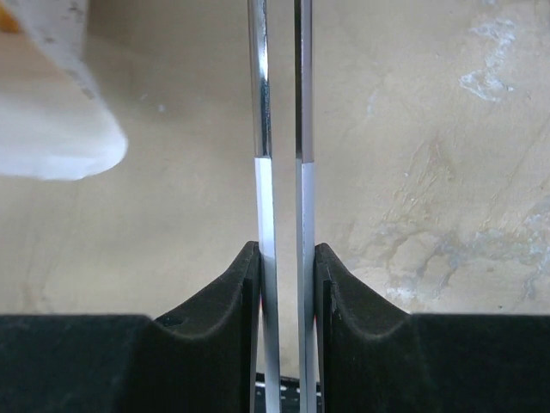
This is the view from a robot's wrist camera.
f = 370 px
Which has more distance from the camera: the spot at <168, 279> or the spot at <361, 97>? The spot at <168, 279>
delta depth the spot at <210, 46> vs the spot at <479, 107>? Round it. 6 cm
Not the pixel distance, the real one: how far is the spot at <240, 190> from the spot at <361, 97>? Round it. 13 cm
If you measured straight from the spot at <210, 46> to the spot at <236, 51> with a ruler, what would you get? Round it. 3 cm
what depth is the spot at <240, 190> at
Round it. 33 cm
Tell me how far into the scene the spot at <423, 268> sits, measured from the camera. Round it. 28 cm
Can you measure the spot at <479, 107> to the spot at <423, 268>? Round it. 13 cm
